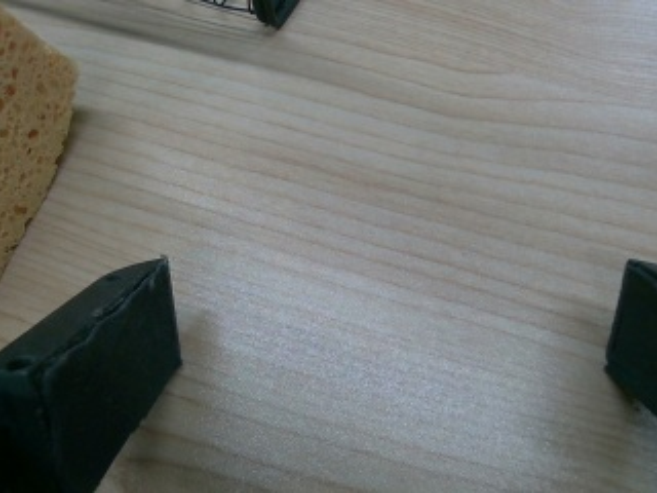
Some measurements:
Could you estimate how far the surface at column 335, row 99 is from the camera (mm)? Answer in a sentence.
The z-distance from the camera to the surface at column 335, row 99 is 130 millimeters.

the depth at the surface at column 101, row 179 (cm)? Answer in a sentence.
Looking through the camera, the surface at column 101, row 179 is about 12.2 centimeters away.

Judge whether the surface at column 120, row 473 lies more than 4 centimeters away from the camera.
Yes

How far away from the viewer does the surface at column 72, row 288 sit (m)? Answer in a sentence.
The z-distance from the camera to the surface at column 72, row 288 is 0.108 meters.

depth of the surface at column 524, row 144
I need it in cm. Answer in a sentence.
Measured from the camera, the surface at column 524, row 144 is 11.9 centimeters away.

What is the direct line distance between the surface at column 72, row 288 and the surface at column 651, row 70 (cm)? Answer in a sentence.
As the crow flies, the surface at column 72, row 288 to the surface at column 651, row 70 is 17.1 centimeters.

